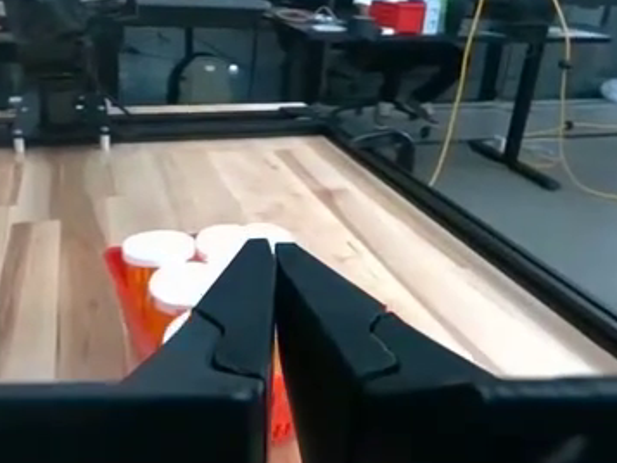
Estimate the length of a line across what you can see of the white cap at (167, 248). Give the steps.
True size ≈ 4.4 cm
Endpoints: (123, 248), (194, 248)
Size in pixels = 194 - 123 = 71 px
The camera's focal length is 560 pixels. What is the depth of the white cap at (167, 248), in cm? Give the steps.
Depth = focal length * true size / size in pixels = 560 * 4.4 / 71 = 34.7 cm
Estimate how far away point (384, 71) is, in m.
3.012
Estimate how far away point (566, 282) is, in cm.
44.0
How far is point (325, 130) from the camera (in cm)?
82.0
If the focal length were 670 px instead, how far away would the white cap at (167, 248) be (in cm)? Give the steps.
Depth = focal length * true size / size in pixels = 670 * 4.4 / 71 = 41.5 cm
